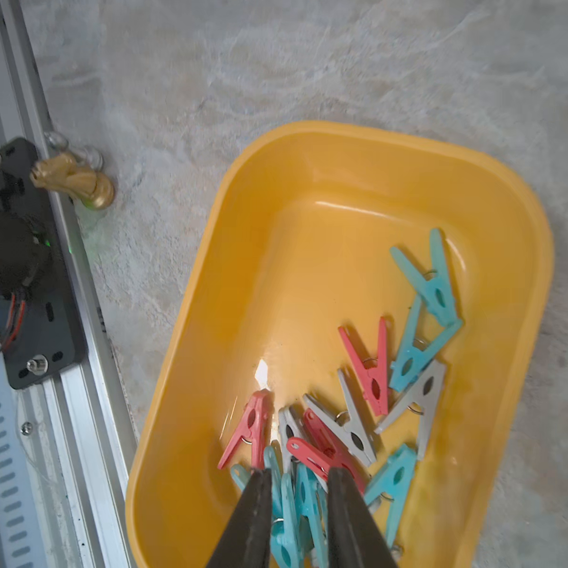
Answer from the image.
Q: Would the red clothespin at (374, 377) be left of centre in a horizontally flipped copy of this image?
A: yes
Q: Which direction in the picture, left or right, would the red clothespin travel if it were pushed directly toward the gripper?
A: left
